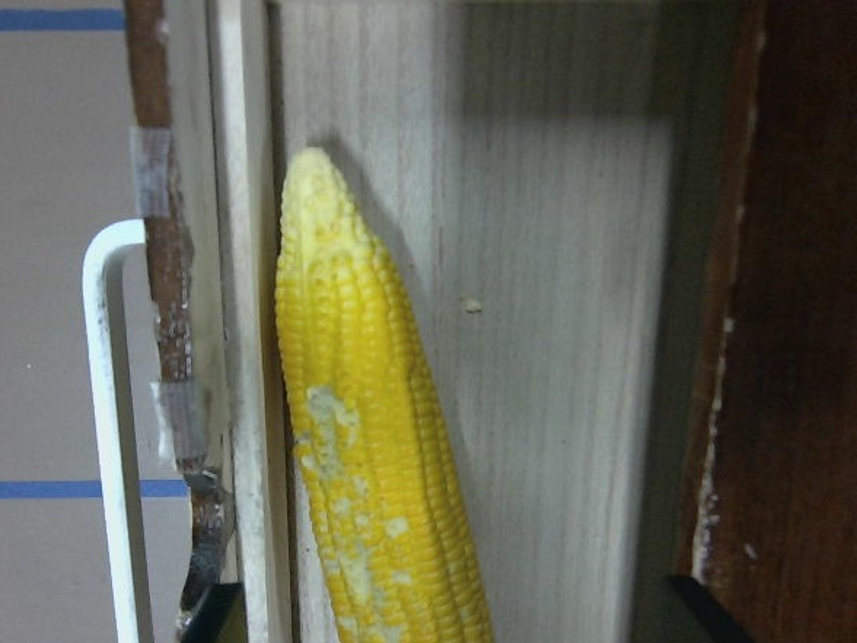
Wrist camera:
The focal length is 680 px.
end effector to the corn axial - 25 millimeters.
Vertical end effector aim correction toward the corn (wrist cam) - Up.
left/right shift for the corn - 19 millimeters to the left.
